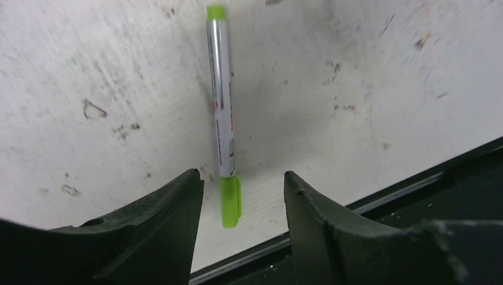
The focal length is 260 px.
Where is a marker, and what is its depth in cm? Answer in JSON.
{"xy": [215, 21], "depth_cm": 13.8}
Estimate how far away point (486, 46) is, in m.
0.165
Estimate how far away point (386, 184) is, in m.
0.201
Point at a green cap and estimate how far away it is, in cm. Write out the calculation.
Position in the image: (229, 182)
Edges: (220, 202), (241, 201)
Size in the image = sqrt((241 - 220)^2 + (202 - 201)^2) = 21 px
Physical size: about 1.5 cm
Distance = focal length * physical size / size in the image = 260 * 1.5 / 21 = 18.6 cm
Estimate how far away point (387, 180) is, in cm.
19.9
